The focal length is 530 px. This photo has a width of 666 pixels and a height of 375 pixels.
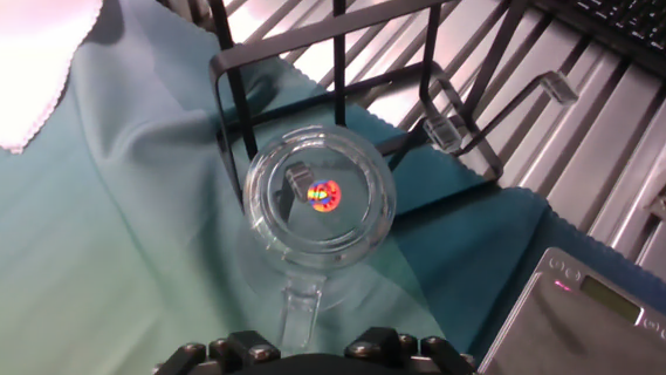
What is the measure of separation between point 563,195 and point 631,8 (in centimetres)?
19.9

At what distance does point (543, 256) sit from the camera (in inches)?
15.21

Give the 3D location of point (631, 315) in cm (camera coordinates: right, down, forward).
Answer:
(20.5, 8.8, 37.0)

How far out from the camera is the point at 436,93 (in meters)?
0.460

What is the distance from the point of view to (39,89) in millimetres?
438

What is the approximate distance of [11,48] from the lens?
45.2cm

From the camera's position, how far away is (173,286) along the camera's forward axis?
1.175ft

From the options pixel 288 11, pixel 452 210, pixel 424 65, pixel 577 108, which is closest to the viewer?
pixel 452 210

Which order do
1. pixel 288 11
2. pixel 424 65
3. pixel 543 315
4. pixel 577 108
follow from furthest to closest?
pixel 288 11
pixel 577 108
pixel 424 65
pixel 543 315

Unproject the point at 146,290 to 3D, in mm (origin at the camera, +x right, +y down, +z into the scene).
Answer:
(-131, 72, 370)

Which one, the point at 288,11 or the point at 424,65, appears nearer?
the point at 424,65

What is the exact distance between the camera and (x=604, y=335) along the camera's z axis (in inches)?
14.23

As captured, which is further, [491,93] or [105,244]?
[491,93]

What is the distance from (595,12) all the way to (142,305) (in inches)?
17.86

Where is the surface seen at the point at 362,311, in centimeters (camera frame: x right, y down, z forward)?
(2.0, 8.6, 36.9)

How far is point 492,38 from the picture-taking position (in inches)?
19.39

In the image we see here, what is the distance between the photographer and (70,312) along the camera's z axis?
0.362 meters

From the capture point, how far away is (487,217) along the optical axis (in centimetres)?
40.2

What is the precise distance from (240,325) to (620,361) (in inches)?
9.99

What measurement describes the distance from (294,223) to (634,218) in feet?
1.003

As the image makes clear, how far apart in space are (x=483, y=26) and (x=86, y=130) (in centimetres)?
35.9

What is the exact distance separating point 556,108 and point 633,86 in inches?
3.08

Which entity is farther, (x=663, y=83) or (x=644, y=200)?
(x=663, y=83)
